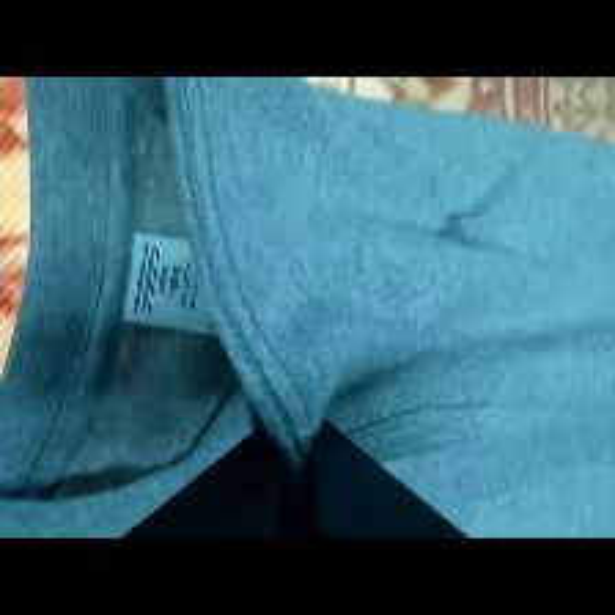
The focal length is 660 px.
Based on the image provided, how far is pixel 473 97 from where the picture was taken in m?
0.29

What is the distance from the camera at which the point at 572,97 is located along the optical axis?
31.5 centimetres

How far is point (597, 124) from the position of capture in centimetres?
32.4

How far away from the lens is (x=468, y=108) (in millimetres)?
286

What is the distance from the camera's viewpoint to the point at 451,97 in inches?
11.06
